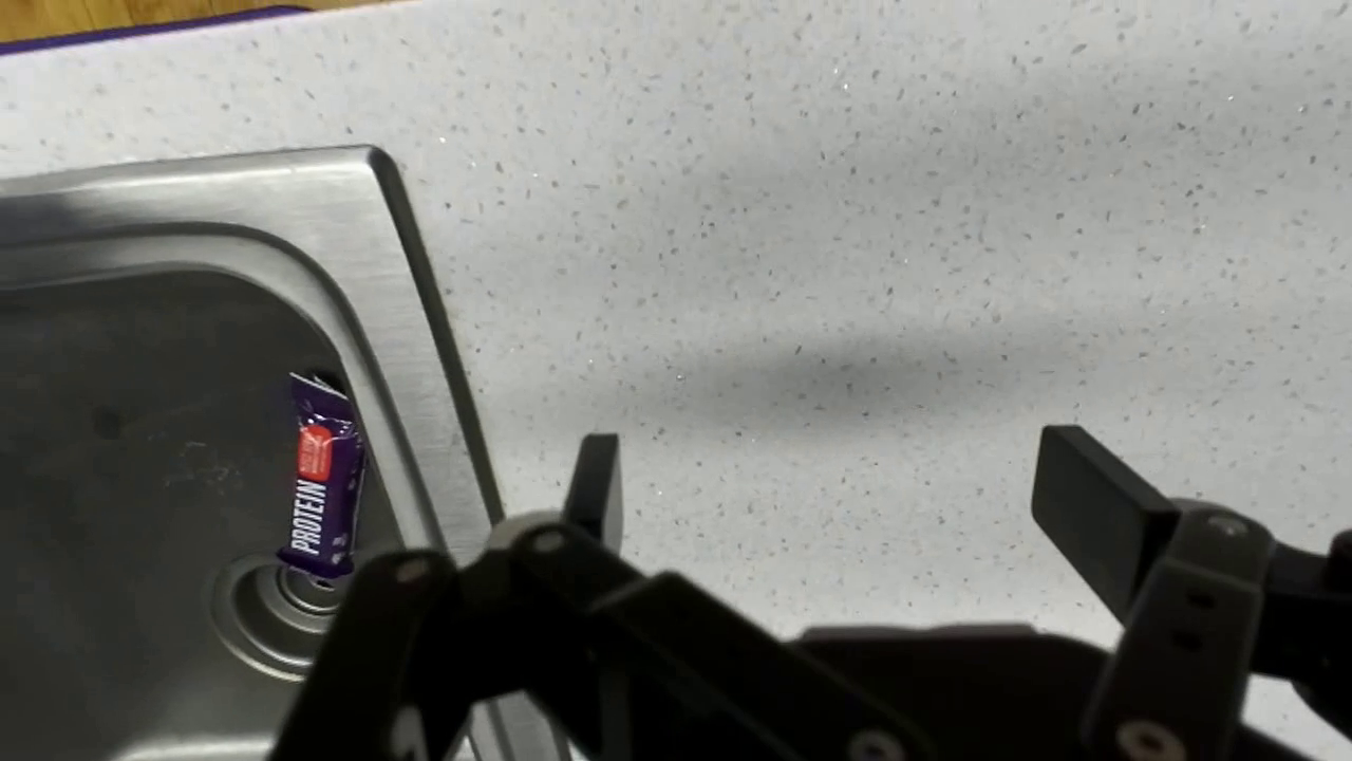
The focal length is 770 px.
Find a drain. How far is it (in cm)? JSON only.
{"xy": [275, 606], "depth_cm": 58.0}
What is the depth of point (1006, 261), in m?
0.277
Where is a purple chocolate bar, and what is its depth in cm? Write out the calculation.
Position in the image: (331, 450)
Edge pixels: (296, 475), (361, 479)
Apparent size = √((361 - 296)² + (479 - 475)²) = 65 px
Actual size ≈ 3.7 cm
Distance from the camera = focal length · actual size / apparent size = 770 · 3.7 / 65 = 43.8 cm
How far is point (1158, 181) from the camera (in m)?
0.263
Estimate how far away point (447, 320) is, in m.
0.297
